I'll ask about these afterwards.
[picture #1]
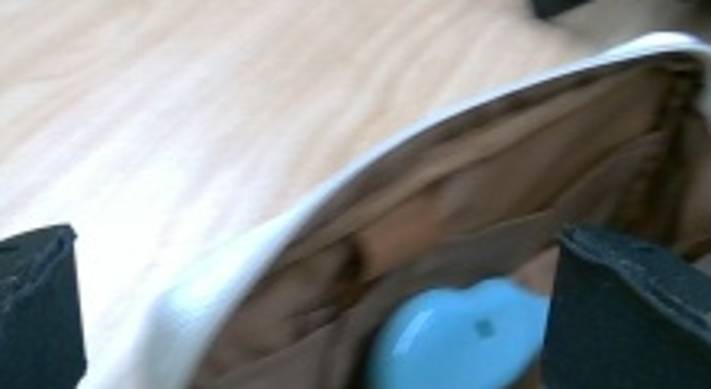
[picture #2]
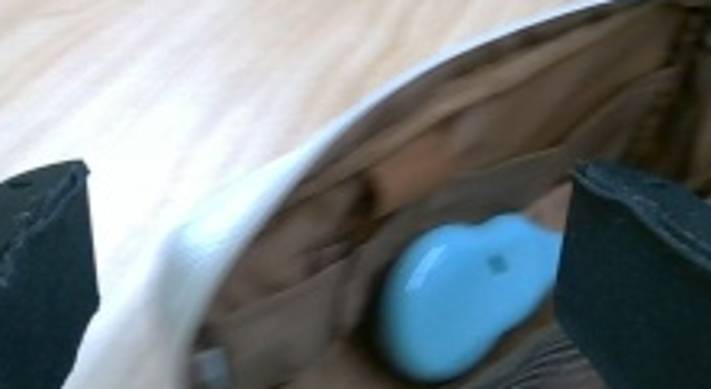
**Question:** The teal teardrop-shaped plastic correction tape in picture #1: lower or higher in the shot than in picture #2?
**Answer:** lower

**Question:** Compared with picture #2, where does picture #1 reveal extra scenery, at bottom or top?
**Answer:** top

